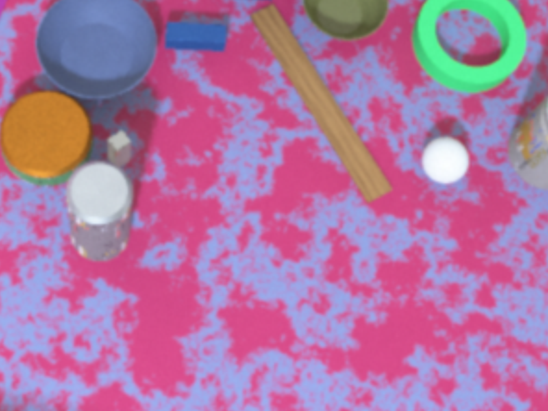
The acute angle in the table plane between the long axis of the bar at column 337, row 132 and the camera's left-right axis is 59 degrees.
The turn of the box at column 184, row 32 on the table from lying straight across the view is 0 degrees.
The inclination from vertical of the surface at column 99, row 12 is 42 degrees.
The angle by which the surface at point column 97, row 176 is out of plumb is 90 degrees.
